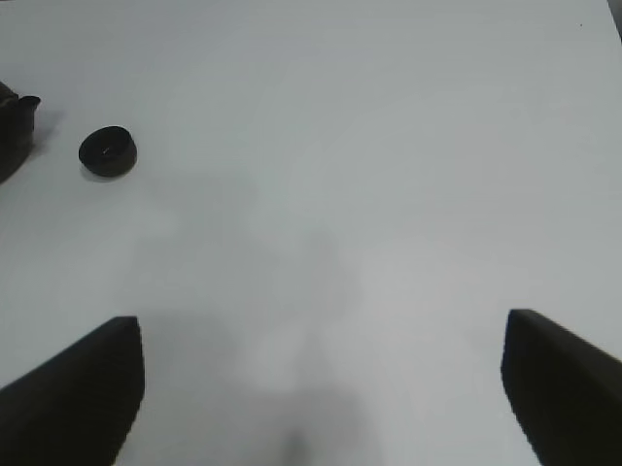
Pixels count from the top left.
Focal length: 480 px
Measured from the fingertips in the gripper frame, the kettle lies 237 mm to the left, 10 mm up and 316 mm forward.
